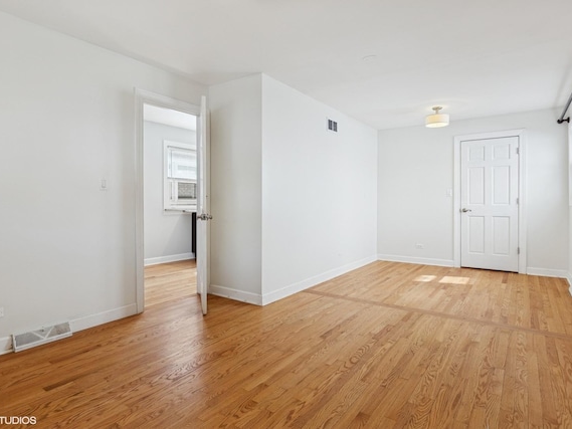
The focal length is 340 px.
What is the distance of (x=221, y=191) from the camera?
414 cm

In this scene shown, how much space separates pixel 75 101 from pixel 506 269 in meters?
6.33

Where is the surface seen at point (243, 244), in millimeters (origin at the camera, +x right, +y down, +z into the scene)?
(-489, 347, 3951)

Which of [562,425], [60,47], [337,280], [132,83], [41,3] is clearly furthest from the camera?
[337,280]

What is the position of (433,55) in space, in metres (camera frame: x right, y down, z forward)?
(1.41, -1.52, 3.35)

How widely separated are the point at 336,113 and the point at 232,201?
2344 mm

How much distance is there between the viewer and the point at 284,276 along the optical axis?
13.7 feet

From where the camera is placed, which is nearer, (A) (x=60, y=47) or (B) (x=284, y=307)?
(A) (x=60, y=47)

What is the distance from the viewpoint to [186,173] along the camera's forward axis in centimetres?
687

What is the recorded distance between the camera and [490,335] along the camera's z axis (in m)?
3.00

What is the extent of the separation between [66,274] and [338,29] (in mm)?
3080

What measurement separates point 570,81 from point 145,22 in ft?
15.2

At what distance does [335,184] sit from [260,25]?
2.90 m

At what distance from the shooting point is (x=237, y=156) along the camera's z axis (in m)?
3.98

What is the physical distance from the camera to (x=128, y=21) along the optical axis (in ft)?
8.73

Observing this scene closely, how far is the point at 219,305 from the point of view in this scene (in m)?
3.77

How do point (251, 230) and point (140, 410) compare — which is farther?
point (251, 230)

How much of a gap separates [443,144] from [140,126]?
16.7 ft

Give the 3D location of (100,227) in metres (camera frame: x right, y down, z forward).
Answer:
(-1.72, 0.12, 3.14)

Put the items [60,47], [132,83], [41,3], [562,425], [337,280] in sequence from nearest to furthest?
[562,425] < [41,3] < [60,47] < [132,83] < [337,280]

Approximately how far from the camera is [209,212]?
4.15m

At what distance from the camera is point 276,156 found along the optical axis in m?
4.01
